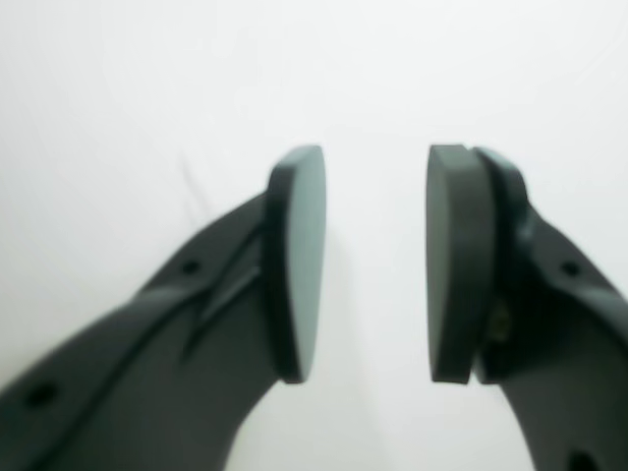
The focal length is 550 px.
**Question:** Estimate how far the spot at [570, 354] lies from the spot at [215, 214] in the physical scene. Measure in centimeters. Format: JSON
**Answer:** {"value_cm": 13.9}

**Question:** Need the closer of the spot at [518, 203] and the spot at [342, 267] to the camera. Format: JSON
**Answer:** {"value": "spot at [518, 203]"}

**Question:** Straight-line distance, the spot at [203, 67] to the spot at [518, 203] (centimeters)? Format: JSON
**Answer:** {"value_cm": 16.0}

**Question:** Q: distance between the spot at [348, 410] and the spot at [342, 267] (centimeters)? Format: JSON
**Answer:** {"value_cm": 4.3}

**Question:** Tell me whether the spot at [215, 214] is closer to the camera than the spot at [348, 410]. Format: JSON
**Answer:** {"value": false}

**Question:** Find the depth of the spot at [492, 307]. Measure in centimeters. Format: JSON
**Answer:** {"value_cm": 8.8}

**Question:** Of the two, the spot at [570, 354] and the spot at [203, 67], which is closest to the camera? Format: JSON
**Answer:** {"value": "spot at [570, 354]"}

